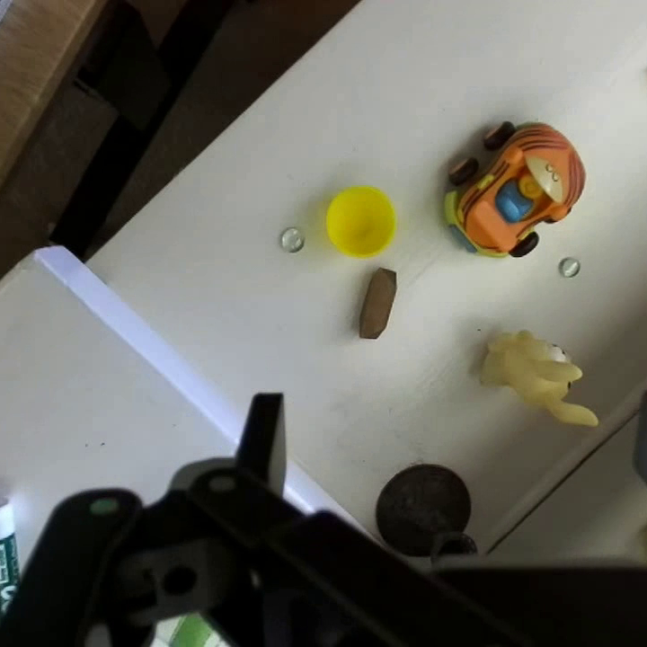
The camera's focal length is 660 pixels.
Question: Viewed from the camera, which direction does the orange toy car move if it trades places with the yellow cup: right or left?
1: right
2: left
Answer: 2: left

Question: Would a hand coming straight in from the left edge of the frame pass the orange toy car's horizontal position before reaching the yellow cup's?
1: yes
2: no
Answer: 2: no

